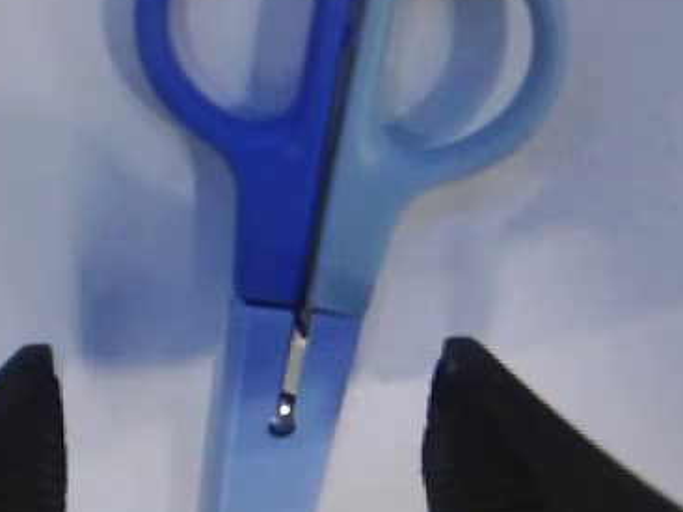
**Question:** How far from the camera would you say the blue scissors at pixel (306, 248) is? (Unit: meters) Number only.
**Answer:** 0.122

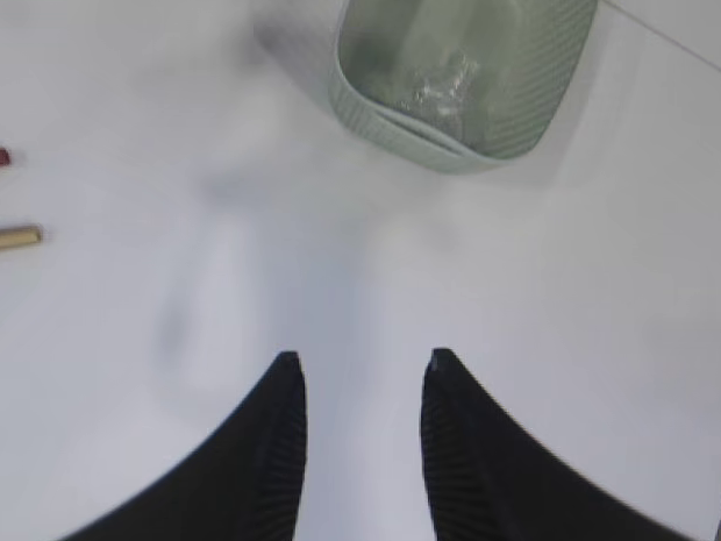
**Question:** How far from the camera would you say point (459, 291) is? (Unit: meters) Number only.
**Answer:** 0.436

